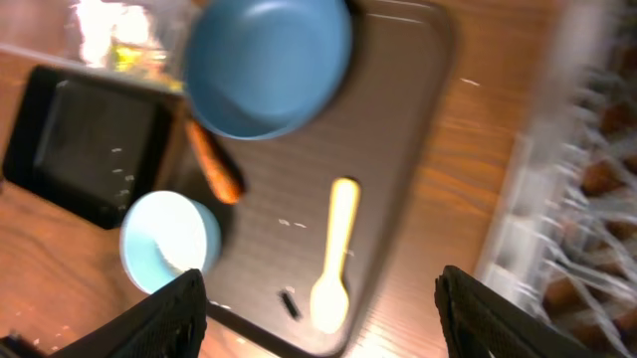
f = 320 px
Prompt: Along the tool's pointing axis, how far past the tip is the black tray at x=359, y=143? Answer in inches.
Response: 10.5 inches

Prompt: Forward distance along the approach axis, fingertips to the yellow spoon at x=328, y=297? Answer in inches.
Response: 7.3 inches

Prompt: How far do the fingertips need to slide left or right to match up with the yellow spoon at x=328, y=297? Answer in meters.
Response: right 0.013 meters

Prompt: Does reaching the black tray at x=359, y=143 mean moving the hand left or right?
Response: right

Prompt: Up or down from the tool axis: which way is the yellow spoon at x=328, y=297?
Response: down

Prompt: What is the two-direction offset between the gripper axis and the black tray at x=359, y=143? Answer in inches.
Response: right 1.8 inches; down 1.7 inches

